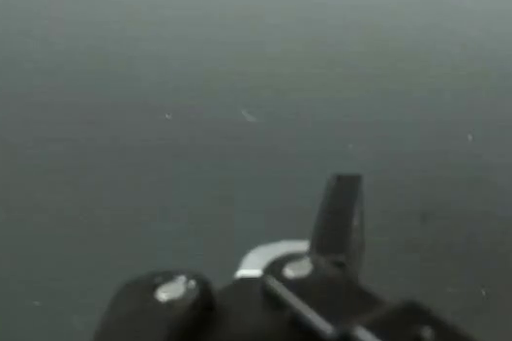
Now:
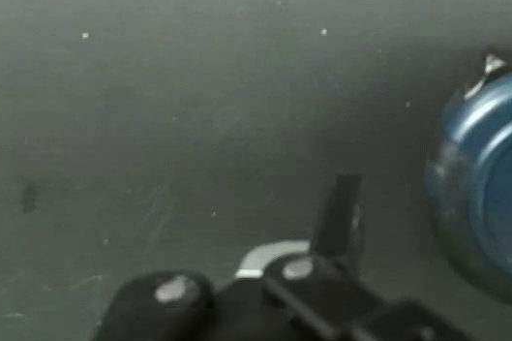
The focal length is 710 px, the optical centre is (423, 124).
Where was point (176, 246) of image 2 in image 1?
[500, 251]
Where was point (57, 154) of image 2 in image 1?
[444, 197]
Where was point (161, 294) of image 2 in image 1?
on the gripper
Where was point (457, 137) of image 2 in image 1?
out of view
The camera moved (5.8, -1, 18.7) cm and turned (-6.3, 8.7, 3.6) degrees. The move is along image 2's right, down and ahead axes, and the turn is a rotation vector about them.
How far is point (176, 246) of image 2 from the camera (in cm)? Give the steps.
Same point in image 1: (500, 251)
Lens distortion: small
Corrected for the turn = (500, 251) rotated by (6.3, -8.7, -3.6) degrees = (397, 169)
Shift in x = 397 − 176 = 221 px
Pixels from centre = 397 − 423 = -26 px
Depth = (focal length × move right − pixels from centre × move ahead) / shift = (710 × 5.8 − (-26) × 18.7) / 221 = (4118 − (-486.2)) / 221 = 4604.2 / 221 = 20.8 cm
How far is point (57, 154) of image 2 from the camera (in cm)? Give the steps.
Same point in image 1: (444, 197)
Lens distortion: small
Corrected for the turn = (444, 197) rotated by (6.3, -8.7, -3.6) degrees = (338, 121)
Shift in x = 338 − 57 = 281 px
Pixels from centre = 338 − 423 = -85 px
Depth = (focal length × move right − pixels from centre × move ahead) / shift = (710 × 5.8 − (-85) × 18.7) / 281 = (4118 − (-1589.5)) / 281 = 5707.5 / 281 = 20.3 cm
